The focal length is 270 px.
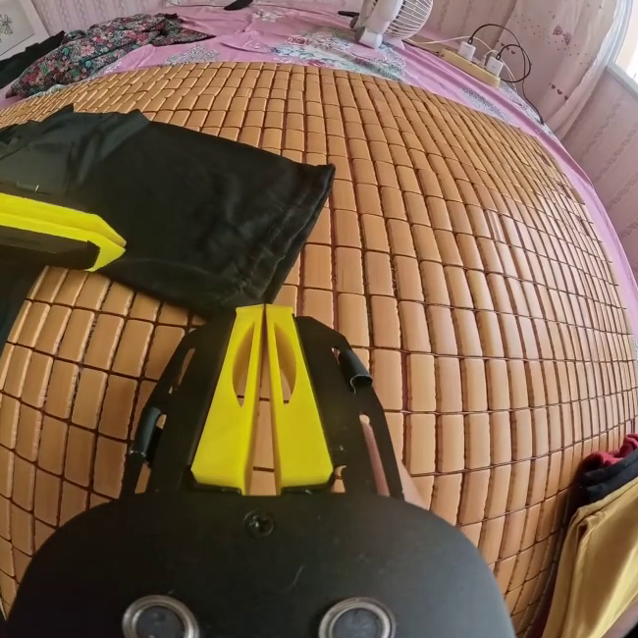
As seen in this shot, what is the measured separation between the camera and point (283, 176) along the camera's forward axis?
22.1 cm

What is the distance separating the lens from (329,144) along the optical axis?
0.25 metres

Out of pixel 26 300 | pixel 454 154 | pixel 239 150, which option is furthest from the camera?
pixel 454 154

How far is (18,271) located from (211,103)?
0.29 m

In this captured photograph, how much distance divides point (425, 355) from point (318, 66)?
19.41 inches

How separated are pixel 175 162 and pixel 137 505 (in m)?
0.27

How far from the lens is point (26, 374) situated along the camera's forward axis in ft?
0.38

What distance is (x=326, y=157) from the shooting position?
0.24 metres

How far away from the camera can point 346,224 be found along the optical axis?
8.37 inches

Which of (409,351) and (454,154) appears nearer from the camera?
(409,351)

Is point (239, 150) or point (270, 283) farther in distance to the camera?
point (239, 150)

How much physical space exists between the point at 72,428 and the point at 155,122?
0.32 m

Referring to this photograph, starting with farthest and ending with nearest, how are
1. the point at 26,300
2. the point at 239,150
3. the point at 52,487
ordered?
the point at 239,150 > the point at 26,300 > the point at 52,487

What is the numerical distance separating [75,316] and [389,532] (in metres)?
0.21

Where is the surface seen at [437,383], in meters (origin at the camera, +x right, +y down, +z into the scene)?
(0.080, 0.042, 0.176)

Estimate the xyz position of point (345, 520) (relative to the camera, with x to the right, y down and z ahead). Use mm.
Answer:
(7, 40, 47)

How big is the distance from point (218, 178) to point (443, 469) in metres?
0.28

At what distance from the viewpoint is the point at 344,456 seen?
65 millimetres

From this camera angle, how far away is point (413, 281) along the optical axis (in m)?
0.20

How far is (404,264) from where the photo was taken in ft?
0.68

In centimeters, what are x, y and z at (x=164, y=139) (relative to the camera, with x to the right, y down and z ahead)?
(-15.3, -18.9, 21.7)

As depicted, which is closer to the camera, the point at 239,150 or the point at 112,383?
the point at 112,383

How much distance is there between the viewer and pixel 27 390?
0.11 metres
